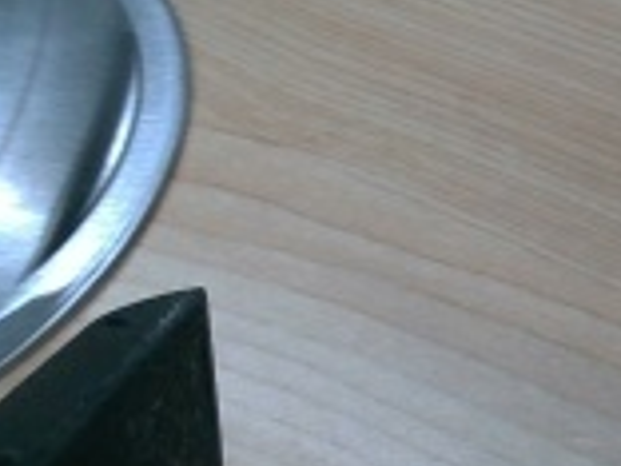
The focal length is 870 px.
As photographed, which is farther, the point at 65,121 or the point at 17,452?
the point at 65,121

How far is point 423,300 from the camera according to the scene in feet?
0.518

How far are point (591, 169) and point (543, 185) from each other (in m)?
0.010

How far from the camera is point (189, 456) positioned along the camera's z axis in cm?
9.5

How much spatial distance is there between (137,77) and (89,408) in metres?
0.133

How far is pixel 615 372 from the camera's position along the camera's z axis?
0.464 ft

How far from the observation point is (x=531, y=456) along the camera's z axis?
0.137m

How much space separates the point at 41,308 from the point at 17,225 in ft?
0.071

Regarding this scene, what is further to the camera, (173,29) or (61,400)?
(173,29)

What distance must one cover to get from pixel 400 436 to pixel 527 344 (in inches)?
1.08

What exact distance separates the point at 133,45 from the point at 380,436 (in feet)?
0.354

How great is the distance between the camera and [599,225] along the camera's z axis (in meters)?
0.158

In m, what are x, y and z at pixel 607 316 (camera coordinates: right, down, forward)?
(0.053, 0.015, 0.148)

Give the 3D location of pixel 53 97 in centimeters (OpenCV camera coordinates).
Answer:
(-5.3, -2.9, 20.2)

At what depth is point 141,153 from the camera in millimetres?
189

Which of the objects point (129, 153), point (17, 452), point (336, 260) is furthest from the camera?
point (129, 153)

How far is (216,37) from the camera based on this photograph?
0.678 feet

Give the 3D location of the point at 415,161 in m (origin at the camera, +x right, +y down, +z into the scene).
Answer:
(0.022, -0.014, 0.176)

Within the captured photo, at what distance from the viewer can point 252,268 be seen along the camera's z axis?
0.170 meters

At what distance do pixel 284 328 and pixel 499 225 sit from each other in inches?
1.76

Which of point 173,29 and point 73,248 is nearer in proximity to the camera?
point 73,248

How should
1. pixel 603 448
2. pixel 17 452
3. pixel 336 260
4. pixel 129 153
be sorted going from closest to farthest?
pixel 17 452 → pixel 603 448 → pixel 336 260 → pixel 129 153

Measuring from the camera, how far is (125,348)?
0.087 meters
